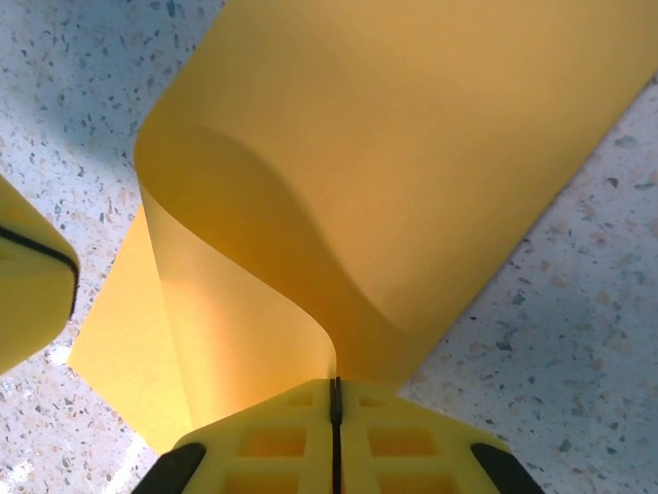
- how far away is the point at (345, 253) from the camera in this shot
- From where the picture was taken, the point at (345, 253) is about 10.3 cm away.
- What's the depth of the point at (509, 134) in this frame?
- The point at (509, 134) sits 8.8 cm from the camera.
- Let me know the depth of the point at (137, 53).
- From the viewpoint of this photo, the point at (137, 53) is 12.2 cm away.
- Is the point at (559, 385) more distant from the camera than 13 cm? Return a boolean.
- false
